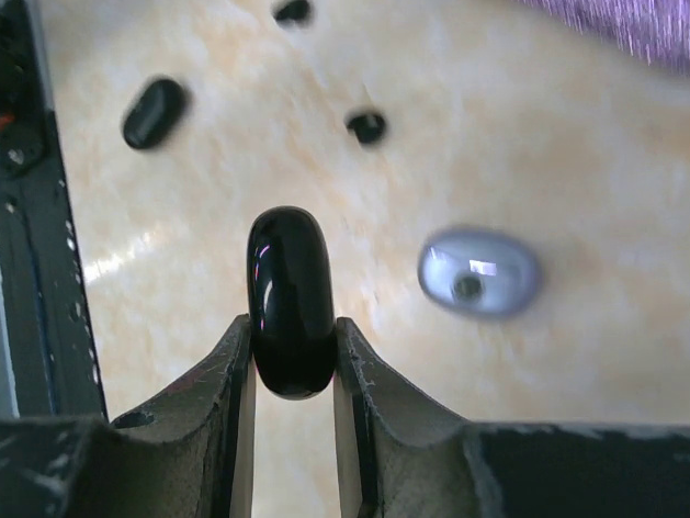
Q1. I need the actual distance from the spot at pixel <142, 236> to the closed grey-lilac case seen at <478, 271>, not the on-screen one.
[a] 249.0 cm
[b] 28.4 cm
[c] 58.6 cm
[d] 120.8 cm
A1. b

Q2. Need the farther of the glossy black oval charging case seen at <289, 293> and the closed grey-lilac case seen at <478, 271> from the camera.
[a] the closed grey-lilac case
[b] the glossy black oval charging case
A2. a

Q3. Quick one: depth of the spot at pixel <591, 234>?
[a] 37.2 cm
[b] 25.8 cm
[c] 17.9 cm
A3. b

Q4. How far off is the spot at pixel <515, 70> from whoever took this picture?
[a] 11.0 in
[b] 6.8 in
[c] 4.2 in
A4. a

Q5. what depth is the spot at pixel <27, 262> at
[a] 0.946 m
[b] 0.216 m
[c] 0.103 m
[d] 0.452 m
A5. d

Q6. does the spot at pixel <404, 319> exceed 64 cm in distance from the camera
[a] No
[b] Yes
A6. a

